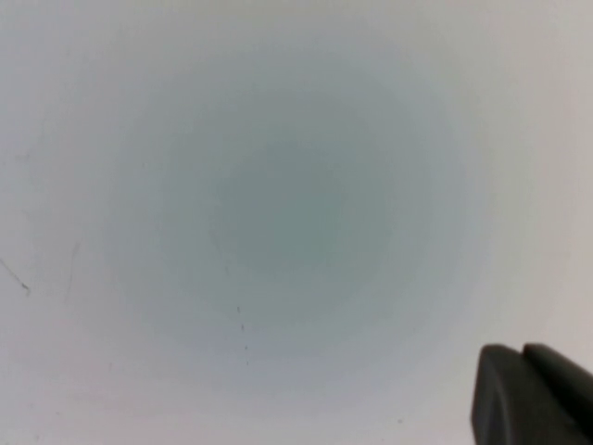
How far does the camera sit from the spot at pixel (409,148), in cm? 29.3cm
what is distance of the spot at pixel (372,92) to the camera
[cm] 28.6cm
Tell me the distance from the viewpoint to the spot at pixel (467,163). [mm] 295mm
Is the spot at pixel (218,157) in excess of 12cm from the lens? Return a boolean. True
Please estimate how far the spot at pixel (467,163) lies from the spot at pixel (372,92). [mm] 62mm
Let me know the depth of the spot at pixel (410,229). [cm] 30.1cm
